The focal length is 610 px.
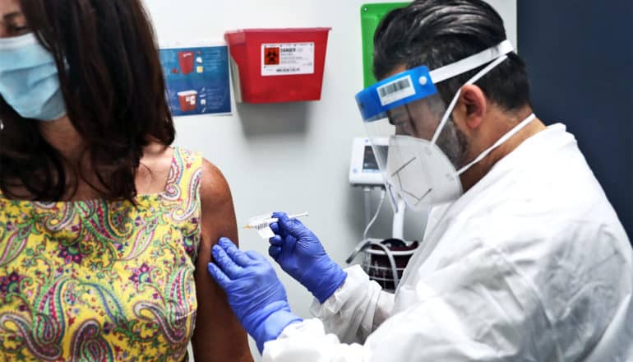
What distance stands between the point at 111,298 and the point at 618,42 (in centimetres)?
187

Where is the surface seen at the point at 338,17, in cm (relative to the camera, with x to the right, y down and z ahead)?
(9, -64, 242)

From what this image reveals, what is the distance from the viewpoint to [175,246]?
1.26m

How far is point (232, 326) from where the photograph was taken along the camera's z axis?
1.46m

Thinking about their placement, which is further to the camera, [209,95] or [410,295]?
[209,95]

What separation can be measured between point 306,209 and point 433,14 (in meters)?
1.35

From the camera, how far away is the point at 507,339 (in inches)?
41.8

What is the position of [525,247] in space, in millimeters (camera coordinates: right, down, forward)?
(363, 115, 1066)

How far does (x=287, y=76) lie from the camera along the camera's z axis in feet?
7.43

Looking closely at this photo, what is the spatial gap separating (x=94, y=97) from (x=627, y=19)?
5.90 feet

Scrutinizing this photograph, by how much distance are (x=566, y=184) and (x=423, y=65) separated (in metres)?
0.36

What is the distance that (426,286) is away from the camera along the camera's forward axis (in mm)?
1149

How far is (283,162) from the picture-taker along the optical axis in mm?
2412

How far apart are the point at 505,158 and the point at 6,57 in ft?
3.07

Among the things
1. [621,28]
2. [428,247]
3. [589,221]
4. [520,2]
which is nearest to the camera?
[589,221]

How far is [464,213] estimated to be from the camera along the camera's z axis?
1.25 m

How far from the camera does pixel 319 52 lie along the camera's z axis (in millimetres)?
2281

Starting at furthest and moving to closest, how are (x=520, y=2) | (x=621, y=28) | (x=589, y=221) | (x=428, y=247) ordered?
(x=520, y=2)
(x=621, y=28)
(x=428, y=247)
(x=589, y=221)

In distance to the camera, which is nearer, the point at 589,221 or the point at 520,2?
the point at 589,221

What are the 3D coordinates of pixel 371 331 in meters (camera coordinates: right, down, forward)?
(0.15, 0.40, 1.65)

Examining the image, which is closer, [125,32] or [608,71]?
[125,32]

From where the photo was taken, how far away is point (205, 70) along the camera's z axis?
2246mm

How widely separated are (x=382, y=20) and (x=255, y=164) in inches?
45.1
